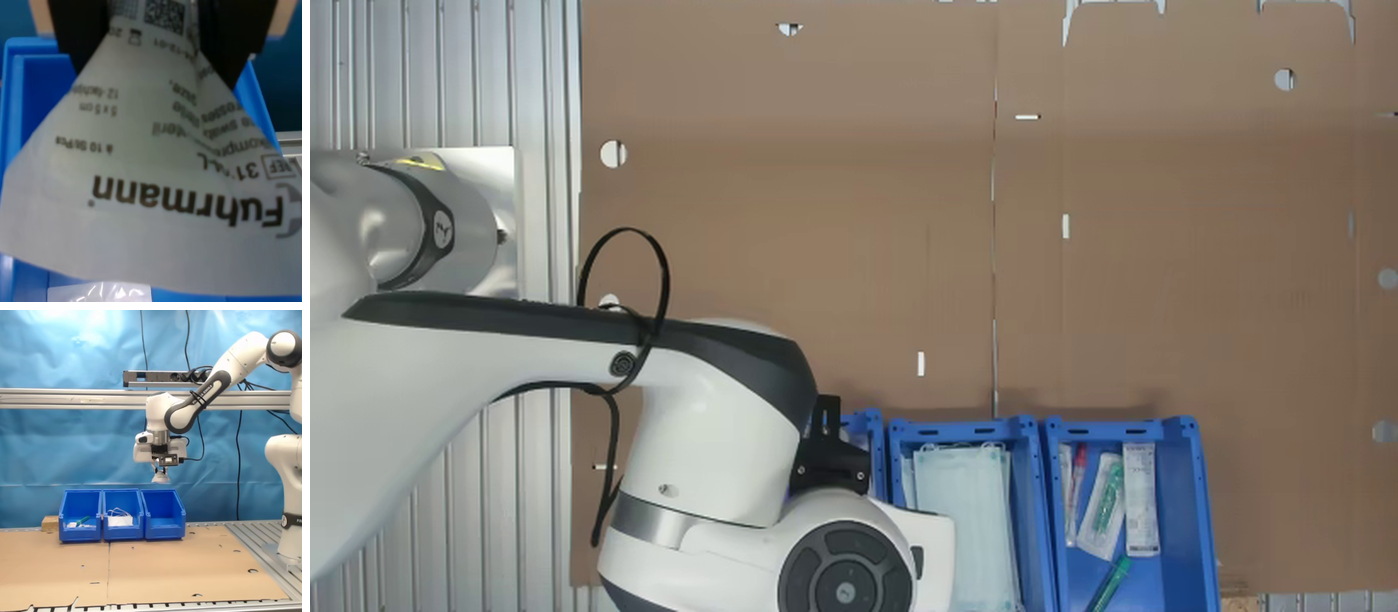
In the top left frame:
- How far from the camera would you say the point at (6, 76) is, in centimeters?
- 22.2 cm
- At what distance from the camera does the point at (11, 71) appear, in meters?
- 0.228 m
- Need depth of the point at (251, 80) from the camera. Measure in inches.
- 9.1 in
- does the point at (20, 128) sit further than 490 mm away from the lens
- no
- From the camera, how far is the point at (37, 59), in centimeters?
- 23.5 cm
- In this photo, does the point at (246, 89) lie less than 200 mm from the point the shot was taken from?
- no
